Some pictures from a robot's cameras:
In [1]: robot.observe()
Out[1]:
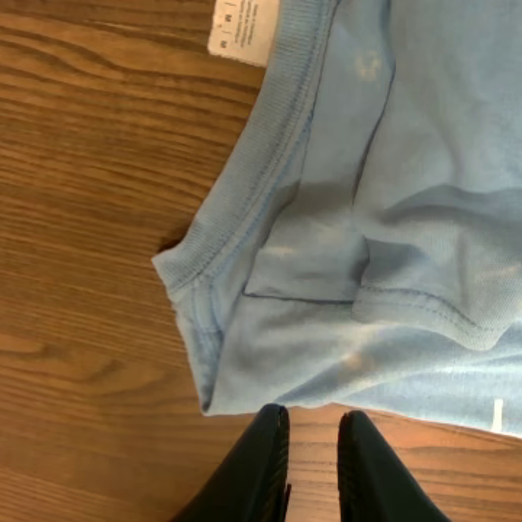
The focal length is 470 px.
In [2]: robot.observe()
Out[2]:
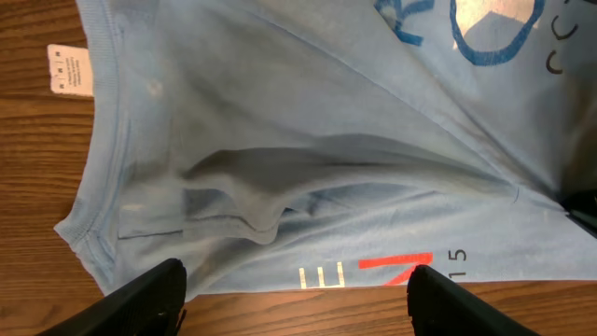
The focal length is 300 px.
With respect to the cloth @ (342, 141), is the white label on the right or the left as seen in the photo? left
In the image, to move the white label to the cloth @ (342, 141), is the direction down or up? down
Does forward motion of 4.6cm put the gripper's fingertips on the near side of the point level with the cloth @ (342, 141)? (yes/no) yes
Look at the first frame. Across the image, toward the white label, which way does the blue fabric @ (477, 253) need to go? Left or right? left
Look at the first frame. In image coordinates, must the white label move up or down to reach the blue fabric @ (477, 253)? down
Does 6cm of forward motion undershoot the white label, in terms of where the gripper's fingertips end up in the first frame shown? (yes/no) yes
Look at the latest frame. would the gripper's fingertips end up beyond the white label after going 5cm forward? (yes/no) no
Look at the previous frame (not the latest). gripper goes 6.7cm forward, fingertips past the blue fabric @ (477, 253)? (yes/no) no
